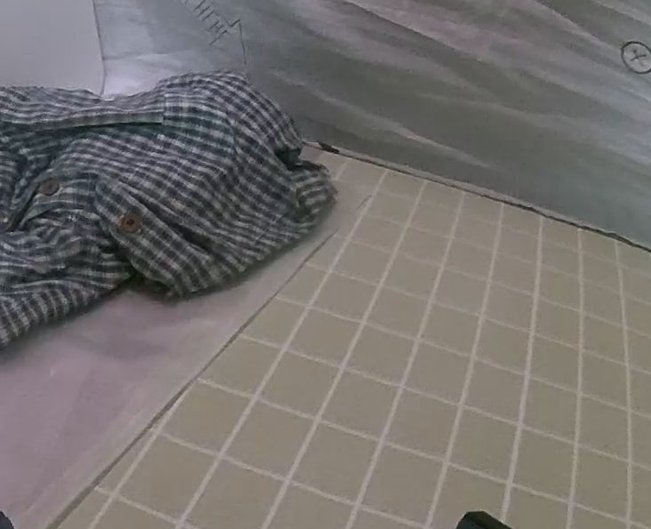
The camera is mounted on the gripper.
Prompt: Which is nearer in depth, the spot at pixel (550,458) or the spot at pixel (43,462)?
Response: spot at pixel (43,462)

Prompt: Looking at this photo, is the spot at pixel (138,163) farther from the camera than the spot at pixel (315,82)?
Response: No

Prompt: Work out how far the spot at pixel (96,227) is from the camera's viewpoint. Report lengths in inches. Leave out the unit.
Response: 16.9

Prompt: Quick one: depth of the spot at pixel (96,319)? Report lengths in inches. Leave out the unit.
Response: 16.2

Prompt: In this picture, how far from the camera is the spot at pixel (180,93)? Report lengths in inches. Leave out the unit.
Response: 19.0

